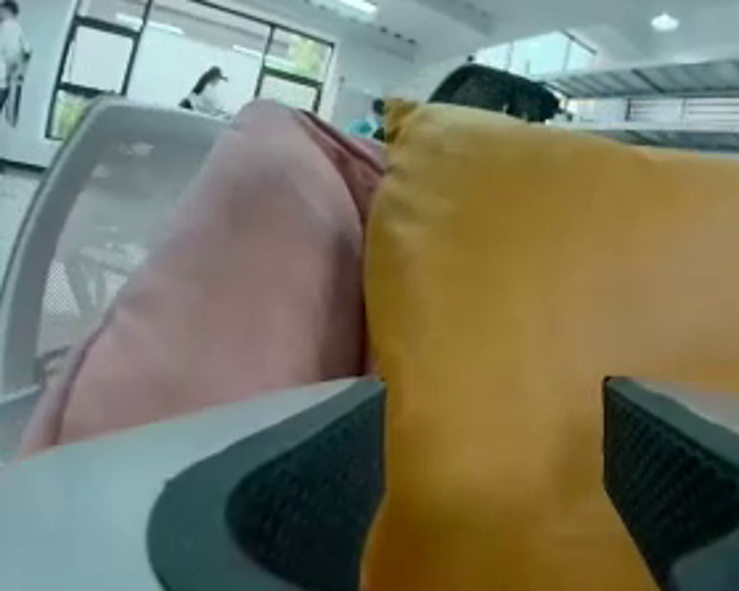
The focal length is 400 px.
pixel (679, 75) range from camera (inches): 67.1
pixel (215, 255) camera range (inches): 8.8
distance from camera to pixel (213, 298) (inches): 8.5
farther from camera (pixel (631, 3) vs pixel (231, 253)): pixel (631, 3)
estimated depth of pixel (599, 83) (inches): 89.9
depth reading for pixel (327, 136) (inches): 12.7
